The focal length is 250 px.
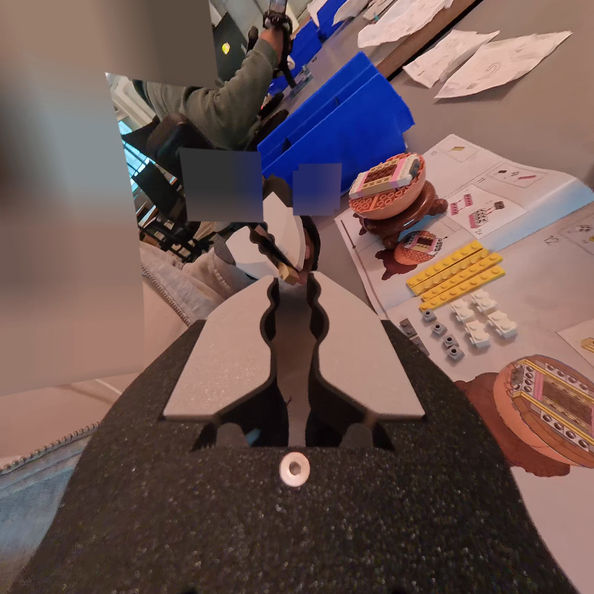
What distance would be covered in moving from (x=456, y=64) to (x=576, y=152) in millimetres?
301

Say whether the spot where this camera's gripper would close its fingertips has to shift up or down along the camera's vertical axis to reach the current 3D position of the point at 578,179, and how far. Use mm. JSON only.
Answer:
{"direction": "up", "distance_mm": 77}

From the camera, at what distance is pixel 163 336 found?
26.9 centimetres

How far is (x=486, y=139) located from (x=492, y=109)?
0.054m

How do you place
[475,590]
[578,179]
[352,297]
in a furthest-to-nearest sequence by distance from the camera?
1. [578,179]
2. [352,297]
3. [475,590]

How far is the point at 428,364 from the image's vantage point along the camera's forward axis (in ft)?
0.251

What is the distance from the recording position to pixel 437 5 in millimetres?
445

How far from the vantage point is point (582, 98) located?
0.750ft

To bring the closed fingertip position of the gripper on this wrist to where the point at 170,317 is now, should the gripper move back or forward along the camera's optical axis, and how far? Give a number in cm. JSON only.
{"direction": "forward", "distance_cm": 13.8}

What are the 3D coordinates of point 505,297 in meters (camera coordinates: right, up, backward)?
(0.153, -0.001, -0.182)

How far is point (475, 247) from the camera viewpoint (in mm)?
206

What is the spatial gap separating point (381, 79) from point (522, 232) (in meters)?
0.227

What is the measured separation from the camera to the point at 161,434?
2.31 inches

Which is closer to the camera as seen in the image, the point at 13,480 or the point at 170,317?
the point at 13,480

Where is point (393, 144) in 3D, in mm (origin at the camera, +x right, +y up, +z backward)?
(131, 207, -339)

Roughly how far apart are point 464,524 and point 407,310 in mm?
199

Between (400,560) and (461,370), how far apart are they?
171 mm

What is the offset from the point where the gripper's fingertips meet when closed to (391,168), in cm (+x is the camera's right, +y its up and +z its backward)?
(9.3, 11.5, -10.0)

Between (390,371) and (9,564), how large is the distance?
233 mm

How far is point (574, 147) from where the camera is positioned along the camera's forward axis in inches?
8.26

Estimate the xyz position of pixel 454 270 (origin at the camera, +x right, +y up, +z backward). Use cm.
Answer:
(13.4, 2.3, -21.2)

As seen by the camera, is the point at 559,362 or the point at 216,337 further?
the point at 559,362

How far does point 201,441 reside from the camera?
0.195 feet

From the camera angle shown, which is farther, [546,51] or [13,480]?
[546,51]

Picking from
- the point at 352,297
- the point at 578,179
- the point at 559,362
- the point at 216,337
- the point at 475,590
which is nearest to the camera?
the point at 475,590

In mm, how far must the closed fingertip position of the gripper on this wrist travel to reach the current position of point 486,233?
179

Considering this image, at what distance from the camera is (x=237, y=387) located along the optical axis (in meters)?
0.069
